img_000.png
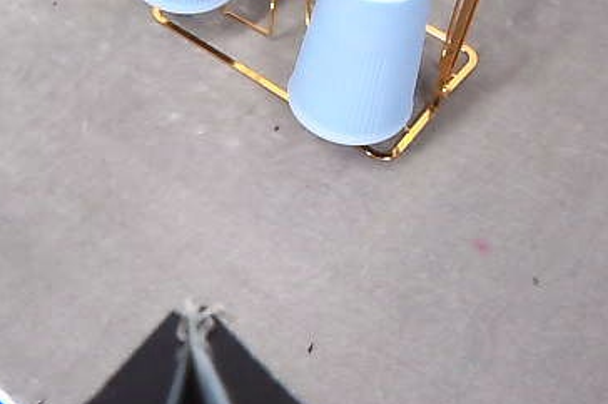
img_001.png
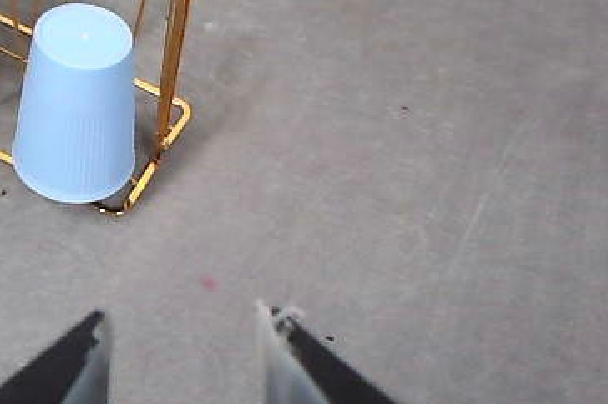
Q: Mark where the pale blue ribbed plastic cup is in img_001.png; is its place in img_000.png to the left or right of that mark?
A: right
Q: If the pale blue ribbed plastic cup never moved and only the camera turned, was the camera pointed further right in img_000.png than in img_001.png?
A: no
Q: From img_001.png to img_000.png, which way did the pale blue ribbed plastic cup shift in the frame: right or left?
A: right
